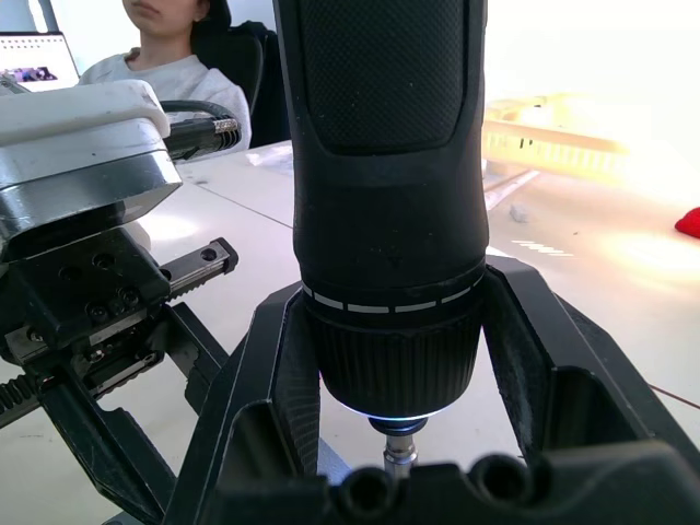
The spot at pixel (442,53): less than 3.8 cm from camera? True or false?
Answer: false
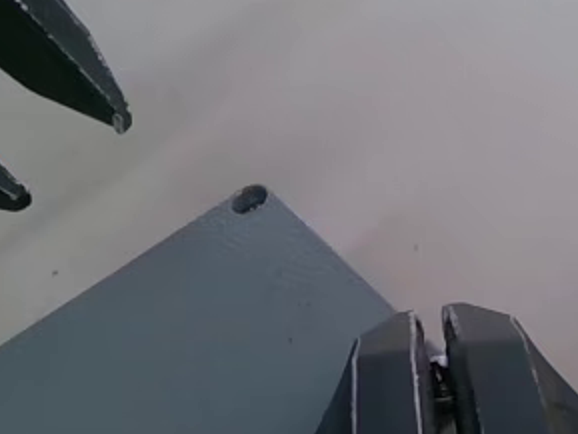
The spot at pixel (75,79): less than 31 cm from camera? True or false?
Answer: true
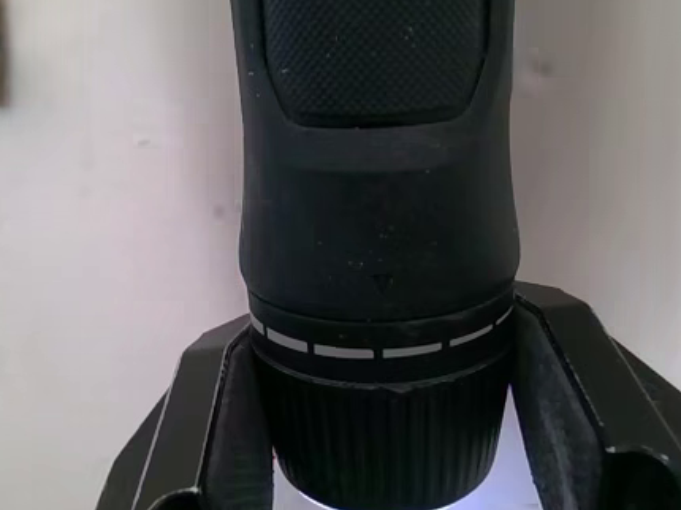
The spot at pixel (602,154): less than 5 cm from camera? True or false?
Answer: false
